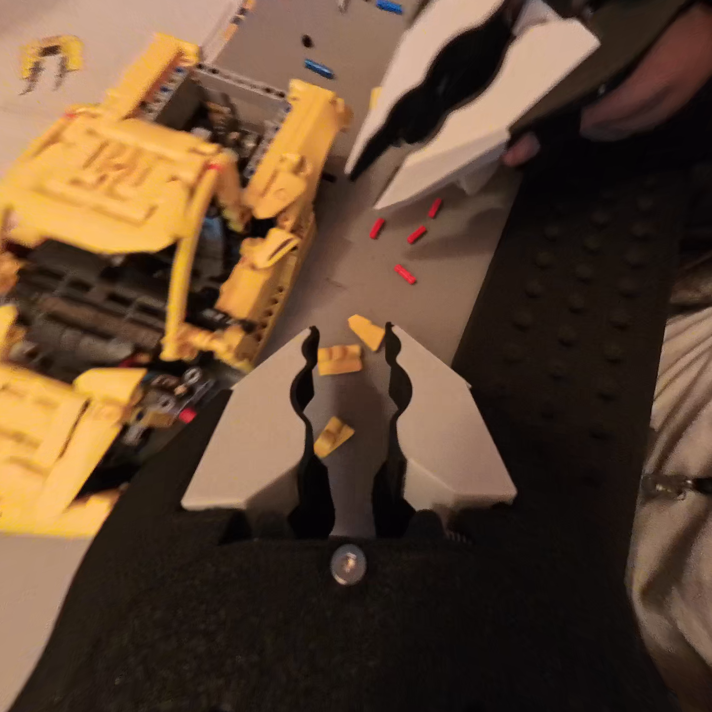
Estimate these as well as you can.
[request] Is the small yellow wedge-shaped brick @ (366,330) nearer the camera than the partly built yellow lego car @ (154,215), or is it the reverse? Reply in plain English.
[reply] The partly built yellow lego car is the nearer one.
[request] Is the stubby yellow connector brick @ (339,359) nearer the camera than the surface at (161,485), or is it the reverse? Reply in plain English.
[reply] The surface at (161,485) is the nearer one.
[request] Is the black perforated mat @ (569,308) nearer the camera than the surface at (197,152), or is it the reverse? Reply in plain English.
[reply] The surface at (197,152) is the nearer one.
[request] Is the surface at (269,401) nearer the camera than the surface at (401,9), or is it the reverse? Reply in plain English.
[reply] The surface at (269,401) is the nearer one.
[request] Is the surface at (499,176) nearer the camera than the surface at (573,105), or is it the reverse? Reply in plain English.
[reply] The surface at (573,105) is the nearer one.
